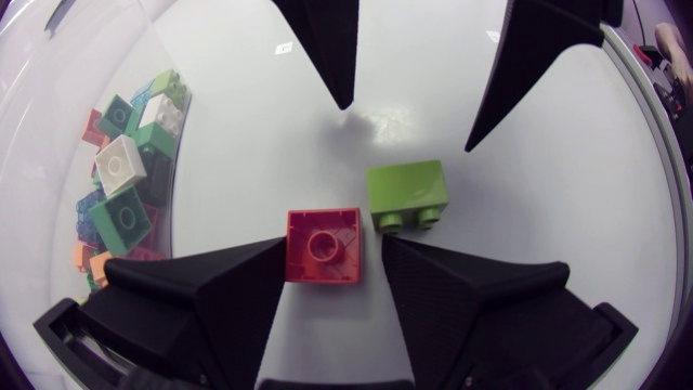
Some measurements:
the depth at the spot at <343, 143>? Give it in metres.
about 0.143 meters
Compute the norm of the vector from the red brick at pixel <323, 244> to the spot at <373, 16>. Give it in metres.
about 0.207 meters
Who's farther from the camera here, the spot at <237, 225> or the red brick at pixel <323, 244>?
the spot at <237, 225>
